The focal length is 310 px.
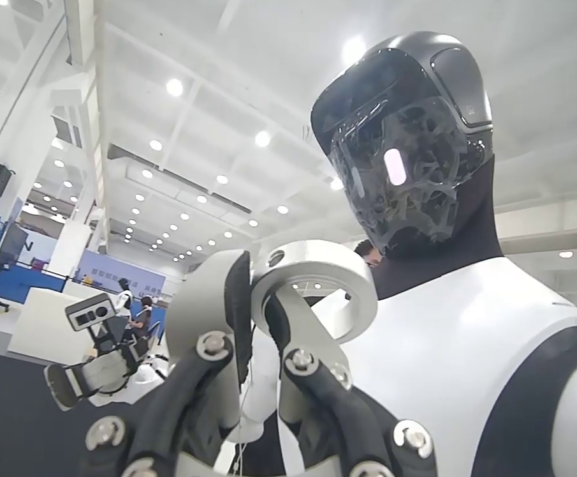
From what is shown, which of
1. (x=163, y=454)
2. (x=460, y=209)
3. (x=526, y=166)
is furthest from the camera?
(x=526, y=166)

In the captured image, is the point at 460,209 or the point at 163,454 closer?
the point at 163,454

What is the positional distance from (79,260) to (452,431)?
769.1 cm

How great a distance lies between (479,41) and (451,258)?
456.8cm

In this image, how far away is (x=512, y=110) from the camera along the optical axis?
4.368 metres

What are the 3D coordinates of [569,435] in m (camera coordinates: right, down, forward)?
(0.191, 0.130, 0.191)

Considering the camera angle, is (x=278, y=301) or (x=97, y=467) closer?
(x=97, y=467)

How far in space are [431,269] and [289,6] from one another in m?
4.339

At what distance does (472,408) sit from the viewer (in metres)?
0.204

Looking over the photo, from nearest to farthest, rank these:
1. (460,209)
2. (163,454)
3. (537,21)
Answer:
(163,454)
(460,209)
(537,21)

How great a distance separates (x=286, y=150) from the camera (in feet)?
18.626

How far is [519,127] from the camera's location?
14.889 feet

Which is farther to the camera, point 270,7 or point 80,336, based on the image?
point 270,7

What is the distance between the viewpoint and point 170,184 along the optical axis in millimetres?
7560

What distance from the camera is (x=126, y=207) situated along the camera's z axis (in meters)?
7.490

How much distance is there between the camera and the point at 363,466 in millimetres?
58

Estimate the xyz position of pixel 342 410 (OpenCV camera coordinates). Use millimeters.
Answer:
(14, 42, 71)

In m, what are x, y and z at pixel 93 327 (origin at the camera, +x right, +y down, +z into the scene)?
(-0.311, 0.139, 0.441)

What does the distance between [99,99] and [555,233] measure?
8312 millimetres

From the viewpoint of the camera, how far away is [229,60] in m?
4.434

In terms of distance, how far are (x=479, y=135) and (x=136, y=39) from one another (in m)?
5.383

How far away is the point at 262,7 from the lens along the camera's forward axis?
151.15 inches

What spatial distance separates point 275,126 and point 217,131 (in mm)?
1241
